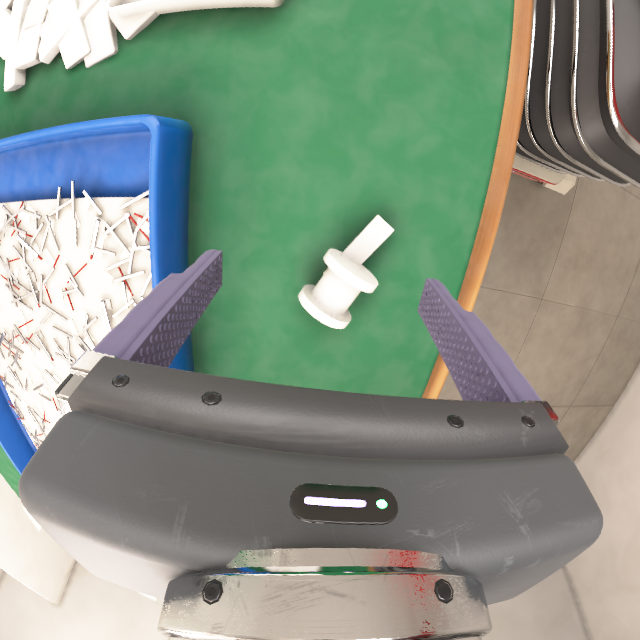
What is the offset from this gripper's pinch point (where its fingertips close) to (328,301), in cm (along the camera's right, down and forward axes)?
(0.7, 0.5, 14.7)

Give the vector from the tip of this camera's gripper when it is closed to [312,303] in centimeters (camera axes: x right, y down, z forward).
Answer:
(-1.0, 0.7, 14.4)

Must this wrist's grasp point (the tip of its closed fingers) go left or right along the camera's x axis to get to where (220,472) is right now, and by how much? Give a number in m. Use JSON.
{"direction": "left", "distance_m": 0.020}

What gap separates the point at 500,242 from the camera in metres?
1.103

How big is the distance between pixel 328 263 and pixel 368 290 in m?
0.050

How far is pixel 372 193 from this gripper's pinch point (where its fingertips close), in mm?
193

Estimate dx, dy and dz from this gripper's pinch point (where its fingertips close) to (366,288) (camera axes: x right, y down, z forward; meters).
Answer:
(0.045, -0.008, 0.132)

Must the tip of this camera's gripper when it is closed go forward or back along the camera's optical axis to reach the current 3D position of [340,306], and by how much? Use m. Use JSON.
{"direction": "forward", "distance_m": 0.151}

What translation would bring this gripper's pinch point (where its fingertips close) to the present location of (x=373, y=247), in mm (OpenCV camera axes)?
(57, -56, 155)

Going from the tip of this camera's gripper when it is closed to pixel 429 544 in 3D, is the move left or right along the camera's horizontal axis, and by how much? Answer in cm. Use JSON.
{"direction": "right", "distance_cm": 1.6}

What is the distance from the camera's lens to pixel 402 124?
31.2cm

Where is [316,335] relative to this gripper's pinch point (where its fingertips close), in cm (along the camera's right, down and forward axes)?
(-0.7, 4.5, 22.9)

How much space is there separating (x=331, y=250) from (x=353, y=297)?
5.6cm

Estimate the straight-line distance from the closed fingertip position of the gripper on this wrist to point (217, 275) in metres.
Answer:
0.066

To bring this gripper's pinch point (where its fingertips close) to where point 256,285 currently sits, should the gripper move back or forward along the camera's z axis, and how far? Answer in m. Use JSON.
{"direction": "forward", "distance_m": 0.197}

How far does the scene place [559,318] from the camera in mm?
1252

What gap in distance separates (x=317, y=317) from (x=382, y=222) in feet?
0.411

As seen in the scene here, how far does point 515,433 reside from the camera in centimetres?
7.2

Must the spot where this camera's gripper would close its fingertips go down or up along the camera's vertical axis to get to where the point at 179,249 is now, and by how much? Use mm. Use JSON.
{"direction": "up", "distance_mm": 55}

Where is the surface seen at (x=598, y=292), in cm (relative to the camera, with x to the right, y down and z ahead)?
(131.7, -13.0, 118.5)
